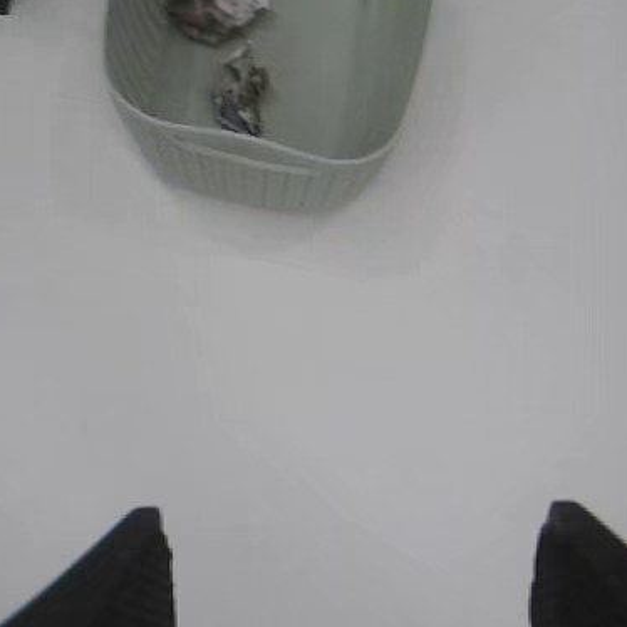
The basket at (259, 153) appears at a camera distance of 394 millimetres.
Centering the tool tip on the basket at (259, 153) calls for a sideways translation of 38 millimetres left.
